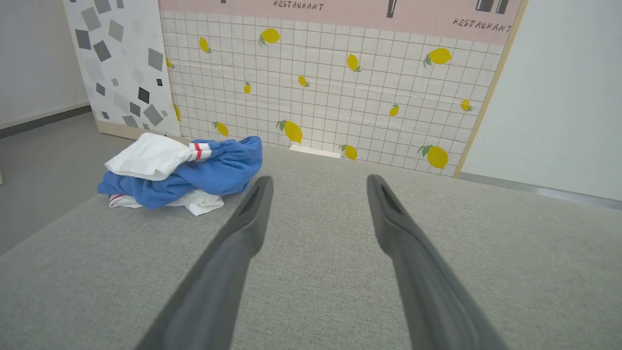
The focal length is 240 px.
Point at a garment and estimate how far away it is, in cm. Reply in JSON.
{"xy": [221, 175], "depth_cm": 28.7}
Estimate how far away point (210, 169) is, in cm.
28.8
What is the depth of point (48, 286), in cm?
20.6
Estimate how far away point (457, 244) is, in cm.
28.0
